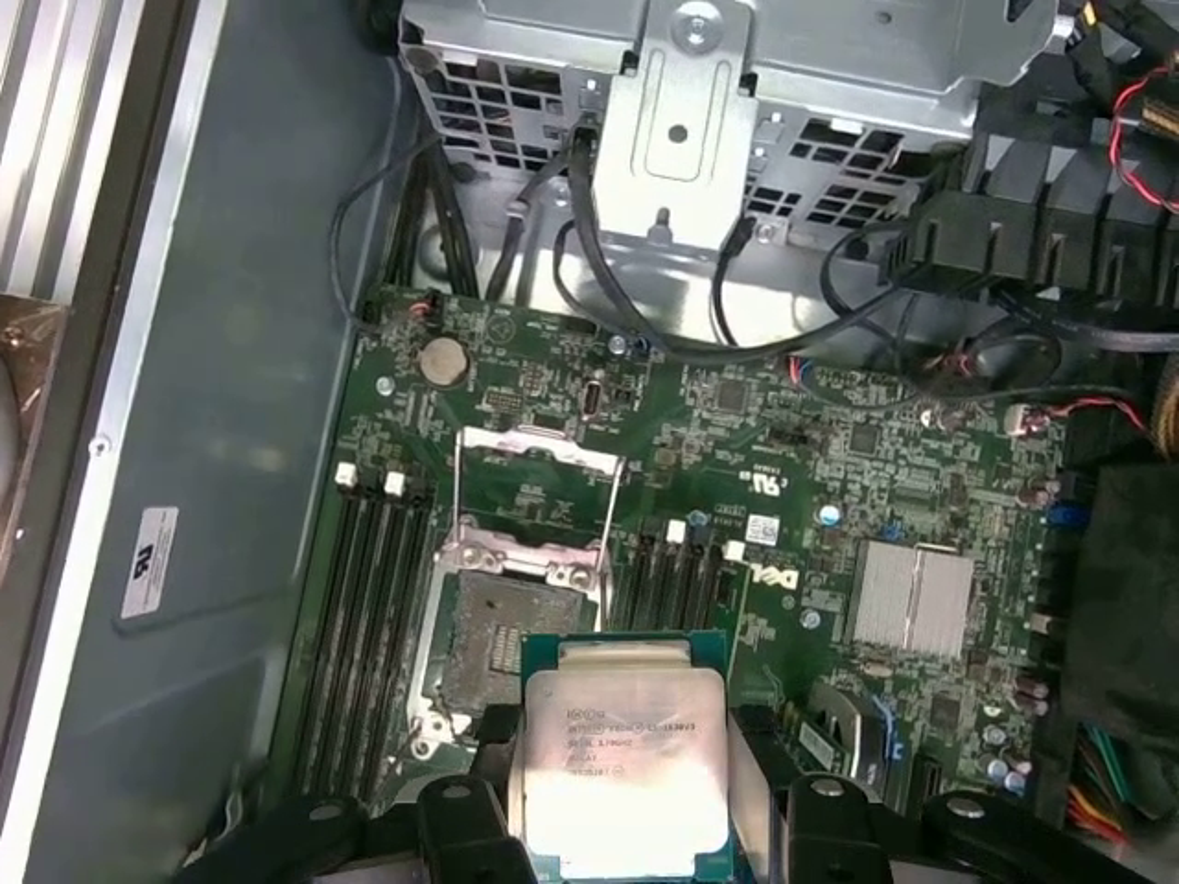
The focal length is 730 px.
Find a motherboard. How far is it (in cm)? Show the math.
Pixel: (535, 477)
Opposite edges: (315, 538), (1031, 633)
Size in pixels = sqrt((1031 - 315)**2 + (633 - 538)**2) = 722 px
Actual size ~ 30.2 cm
Distance = focal length * actual size / size in pixels = 730 * 30.2 / 722 = 30.5 cm
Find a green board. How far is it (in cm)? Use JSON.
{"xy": [734, 455], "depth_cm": 30.9}
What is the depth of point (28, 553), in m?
0.161
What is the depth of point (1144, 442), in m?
0.267
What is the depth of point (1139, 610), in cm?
24.8
